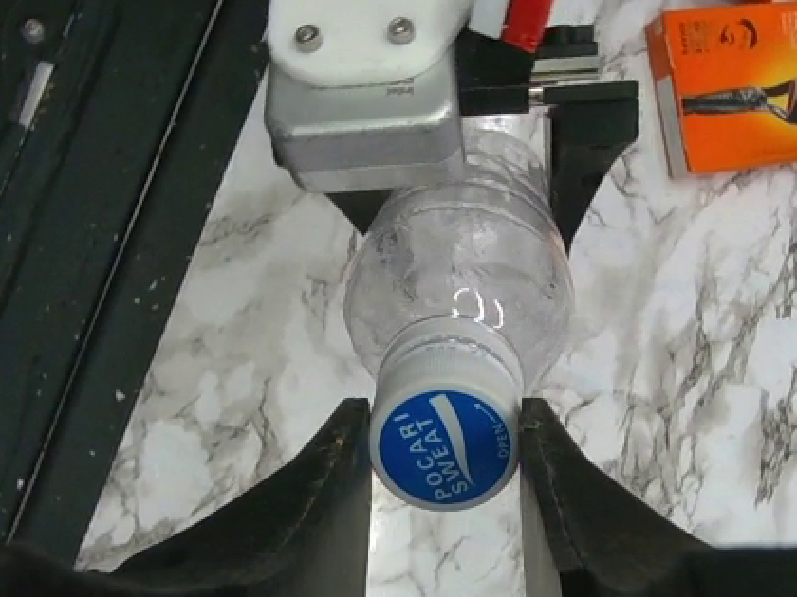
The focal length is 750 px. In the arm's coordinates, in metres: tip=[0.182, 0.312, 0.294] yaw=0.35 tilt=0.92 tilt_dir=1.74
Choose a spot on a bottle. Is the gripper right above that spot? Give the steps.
Bottle: pixel (494, 281)
Going straight down, the gripper lands at: (449, 416)
Offset right in the image ≈ 0.016 m
Offset up in the image ≈ 0.029 m
Image right, in the arm's axes = (cos(yaw), sin(yaw)) = (cos(0.35), sin(0.35)) = (0.939, 0.343)
Image up, in the arm's axes = (-sin(yaw), cos(yaw)) = (-0.343, 0.939)
Move = offset right * image right + offset up * image up = 0.016 * (0.939, 0.343) + 0.029 * (-0.343, 0.939) = (0.005, 0.033) m
Target = tip + move = (0.182, 0.312) + (0.005, 0.033) = (0.187, 0.345) m
Distance to move = sqrt(0.005^2 + 0.033^2) = 0.033 m
Lined up (within 0.02 m)? 0.033 >= 0.02, so no
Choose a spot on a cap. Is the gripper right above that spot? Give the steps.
Cap: pixel (450, 385)
Going straight down, the gripper lands at: (449, 416)
Offset right in the image ≈ -0.004 m
Offset up in the image ≈ 0.008 m
Image right, in the arm's axes = (cos(yaw), sin(yaw)) = (cos(0.35), sin(0.35)) = (0.939, 0.343)
Image up, in the arm's axes = (-sin(yaw), cos(yaw)) = (-0.343, 0.939)
Move = offset right * image right + offset up * image up = -0.004 * (0.939, 0.343) + 0.008 * (-0.343, 0.939) = (-0.007, 0.006) m
Target = tip + move = (0.182, 0.312) + (-0.007, 0.006) = (0.175, 0.318) m
Distance to move = sqrt((-0.007)^2 + 0.006^2) = 0.009 m
Lined up (within 0.02 m)? 0.009 < 0.02, so yes
